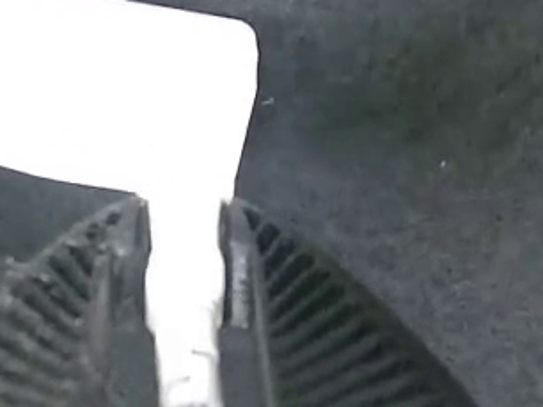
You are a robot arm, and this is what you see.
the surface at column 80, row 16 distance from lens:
13.5 cm
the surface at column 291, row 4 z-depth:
13.8 cm
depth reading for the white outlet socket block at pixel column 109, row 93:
13.7 cm
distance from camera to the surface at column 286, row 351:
9.9 cm
